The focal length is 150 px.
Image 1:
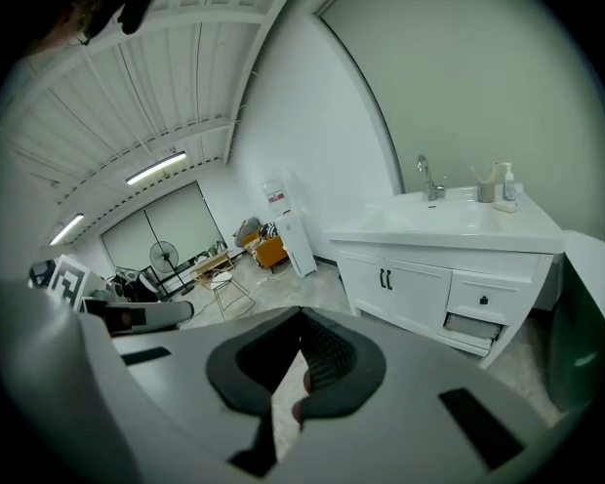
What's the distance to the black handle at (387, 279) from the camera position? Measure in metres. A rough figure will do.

0.7 meters.

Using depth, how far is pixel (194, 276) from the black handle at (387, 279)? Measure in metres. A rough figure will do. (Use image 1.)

4.1 meters.

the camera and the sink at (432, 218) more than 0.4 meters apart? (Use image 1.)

Yes.

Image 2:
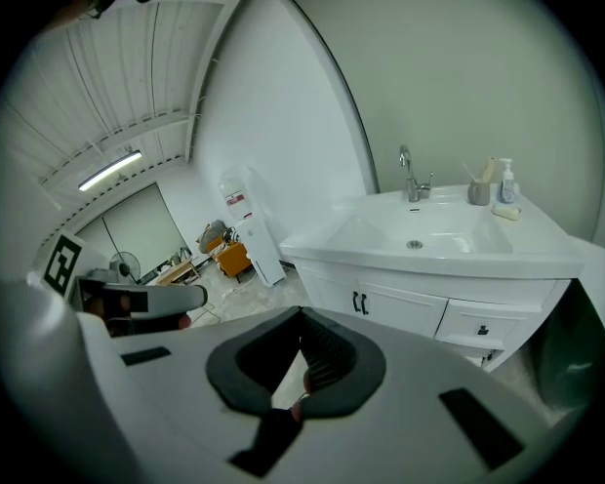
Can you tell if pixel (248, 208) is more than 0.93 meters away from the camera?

Yes.

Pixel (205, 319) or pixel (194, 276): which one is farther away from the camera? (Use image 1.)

Pixel (194, 276).

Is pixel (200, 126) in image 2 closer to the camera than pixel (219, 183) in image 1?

Yes.

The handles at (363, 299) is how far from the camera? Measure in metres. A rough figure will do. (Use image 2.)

0.5 meters.

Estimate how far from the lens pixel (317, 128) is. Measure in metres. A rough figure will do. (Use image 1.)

1.1 meters.

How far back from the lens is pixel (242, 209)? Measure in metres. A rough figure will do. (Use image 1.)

4.0 meters.

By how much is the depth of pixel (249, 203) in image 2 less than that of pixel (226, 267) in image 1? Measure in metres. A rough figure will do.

1.9 meters.

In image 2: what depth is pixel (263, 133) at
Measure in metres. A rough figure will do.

1.0 meters.

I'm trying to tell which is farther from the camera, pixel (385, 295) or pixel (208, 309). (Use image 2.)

Pixel (208, 309).

